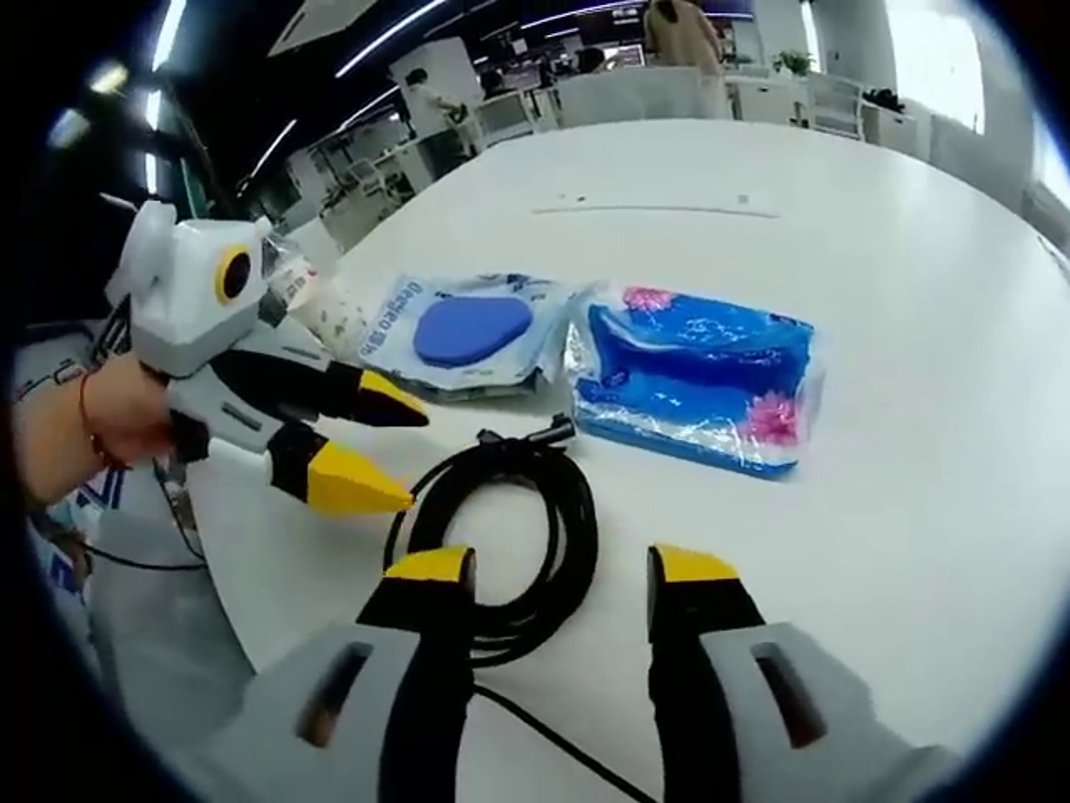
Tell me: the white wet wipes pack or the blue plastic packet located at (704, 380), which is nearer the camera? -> the blue plastic packet
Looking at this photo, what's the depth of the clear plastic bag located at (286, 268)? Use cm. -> 27.5 centimetres
